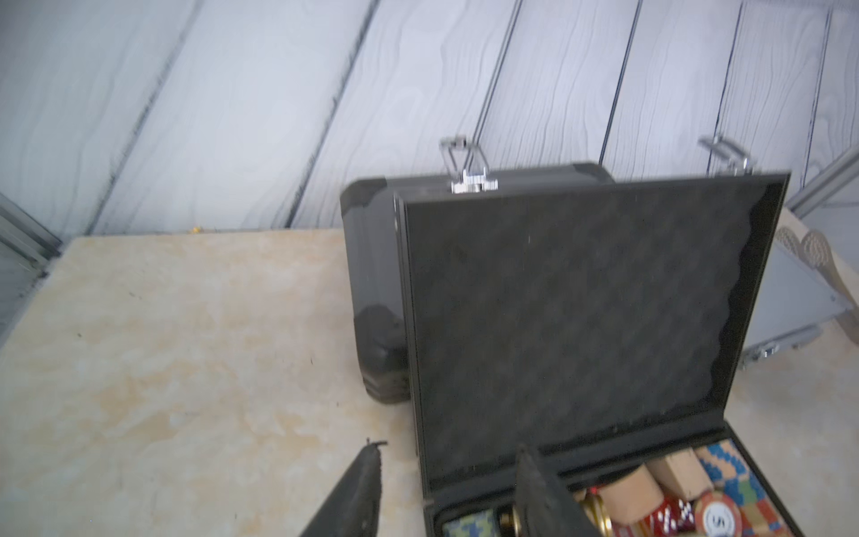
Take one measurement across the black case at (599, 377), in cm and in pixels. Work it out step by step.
Physical size ≈ 20.7 cm
Opposite edges: (592, 185), (603, 482)
Size in pixels = √((603 - 592)² + (482 - 185)²) = 297 px
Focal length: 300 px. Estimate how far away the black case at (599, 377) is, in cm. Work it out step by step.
Distance = focal length · physical size / size in pixels = 300 · 20.7 / 297 = 20.9 cm
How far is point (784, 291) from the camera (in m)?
0.348
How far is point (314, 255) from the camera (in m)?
0.374
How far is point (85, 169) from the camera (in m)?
0.312
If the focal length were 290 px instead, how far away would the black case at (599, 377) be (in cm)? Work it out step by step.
Distance = focal length · physical size / size in pixels = 290 · 20.7 / 297 = 20.2 cm
